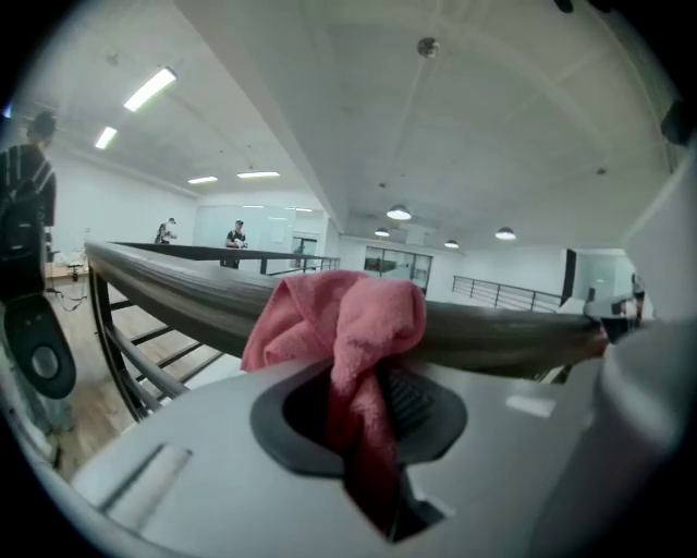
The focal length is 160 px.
Input: Compare the depth of the point at column 337, row 201 and the point at column 282, row 184; which is closer to the camera?
a. the point at column 337, row 201
b. the point at column 282, row 184
Output: a
Input: Distance of the point at column 343, row 246 from the lens?
a. 7.56 meters
b. 4.55 meters
Output: a
Input: So how far away from us is the point at column 354, row 182 in this picture?
a. 19.22 meters
b. 7.55 meters
c. 12.05 meters
d. 4.74 meters
Output: d
Input: Tell me how far into the scene the point at column 310, row 177 sits, measured from the camera.
a. 8.75 meters
b. 3.40 meters
c. 5.45 meters
d. 2.12 meters
Output: d
Input: Which lies at a shorter distance from the camera: the point at column 481, row 189 or the point at column 418, row 279?
a. the point at column 418, row 279
b. the point at column 481, row 189
Output: b
Input: distance the point at column 418, row 279 and the point at column 354, row 182
a. 11.30 meters
b. 5.64 meters
Output: b
Input: Straight-line distance, the point at column 282, row 184 to the point at column 343, row 246?
a. 2.12 meters
b. 3.81 meters
Output: b
